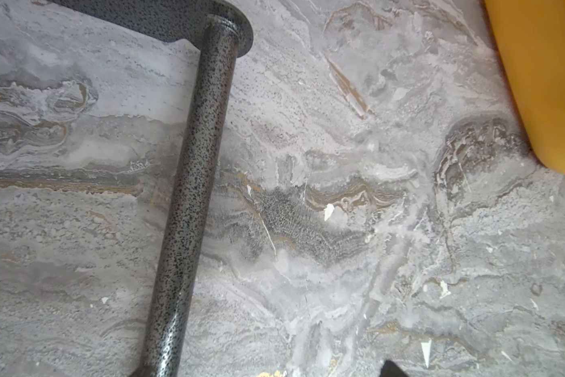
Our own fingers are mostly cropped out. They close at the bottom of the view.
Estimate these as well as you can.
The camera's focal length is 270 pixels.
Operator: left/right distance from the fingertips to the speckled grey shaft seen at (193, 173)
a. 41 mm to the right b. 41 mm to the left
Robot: b
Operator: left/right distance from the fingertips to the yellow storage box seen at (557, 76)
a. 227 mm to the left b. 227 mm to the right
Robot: b
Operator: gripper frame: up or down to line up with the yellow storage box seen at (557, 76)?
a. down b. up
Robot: b
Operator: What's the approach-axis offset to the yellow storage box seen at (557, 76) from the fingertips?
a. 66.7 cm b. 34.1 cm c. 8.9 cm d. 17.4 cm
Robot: d
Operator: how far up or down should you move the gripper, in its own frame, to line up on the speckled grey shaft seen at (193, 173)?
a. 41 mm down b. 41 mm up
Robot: b
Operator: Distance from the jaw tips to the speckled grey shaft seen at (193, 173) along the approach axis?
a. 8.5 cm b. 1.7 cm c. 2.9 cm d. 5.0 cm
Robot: a
